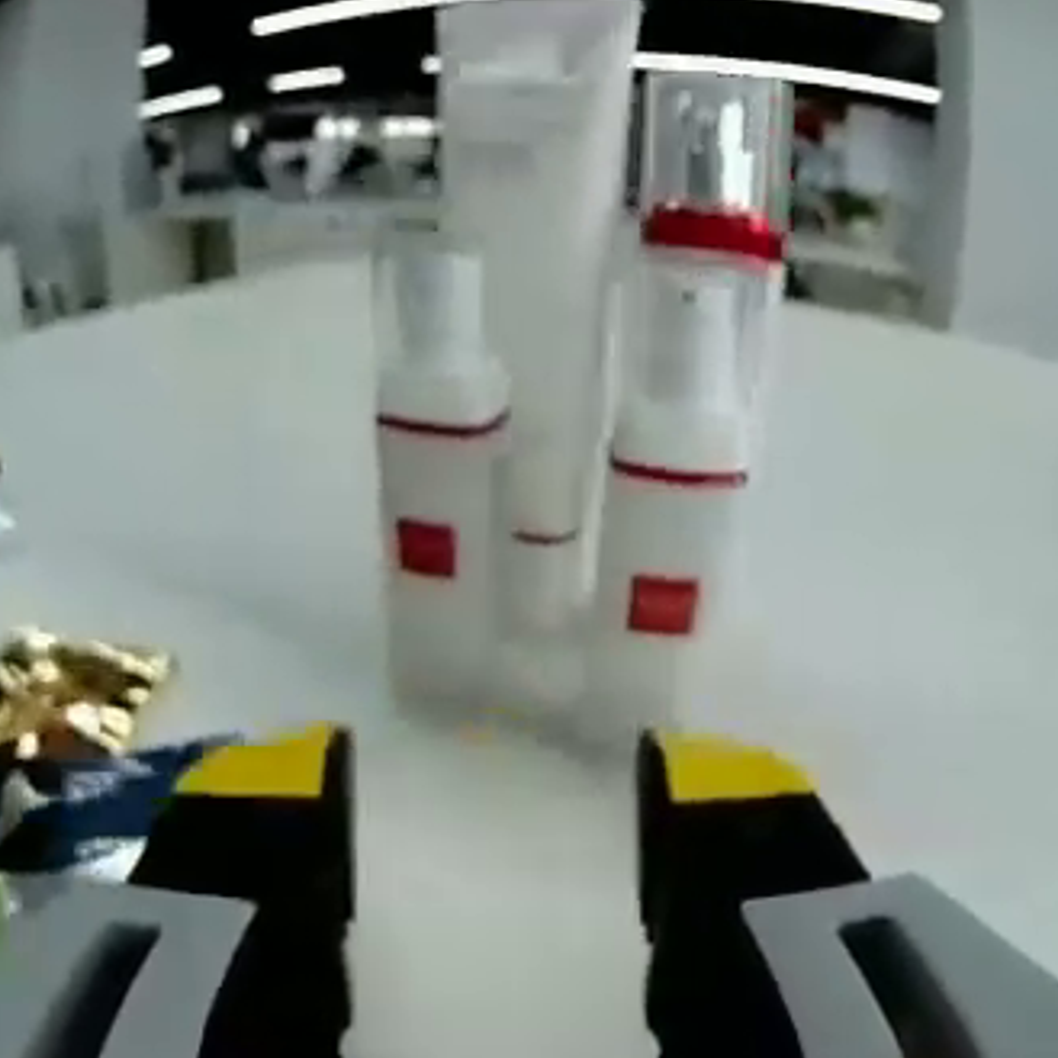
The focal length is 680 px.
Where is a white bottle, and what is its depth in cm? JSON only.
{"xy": [442, 390], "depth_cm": 14.5}
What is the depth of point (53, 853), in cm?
10.7
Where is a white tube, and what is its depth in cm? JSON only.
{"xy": [535, 75], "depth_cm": 16.2}
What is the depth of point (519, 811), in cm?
14.6
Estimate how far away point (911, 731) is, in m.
0.162
